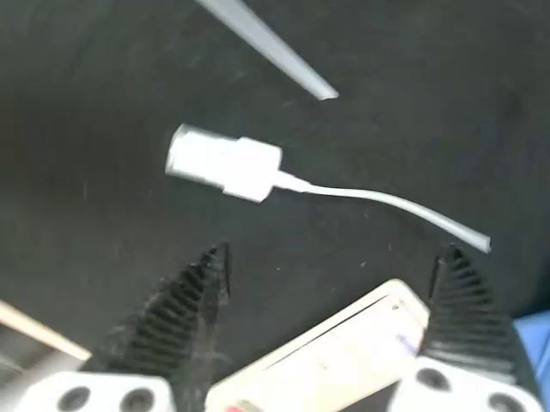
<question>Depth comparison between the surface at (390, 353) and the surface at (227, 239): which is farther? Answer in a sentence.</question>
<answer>It would be the surface at (390, 353).</answer>
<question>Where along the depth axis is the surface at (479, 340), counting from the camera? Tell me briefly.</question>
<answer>Looks like 8.6 centimetres.</answer>
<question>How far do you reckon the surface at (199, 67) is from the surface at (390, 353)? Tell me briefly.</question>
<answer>~20.3 centimetres</answer>
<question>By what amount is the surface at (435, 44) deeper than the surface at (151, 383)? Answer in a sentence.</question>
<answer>The surface at (435, 44) is 8.6 centimetres farther back.</answer>
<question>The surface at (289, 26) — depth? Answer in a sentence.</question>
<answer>Its depth is about 14.9 centimetres.</answer>
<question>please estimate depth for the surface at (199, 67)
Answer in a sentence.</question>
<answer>I'd say 15.2 centimetres.</answer>
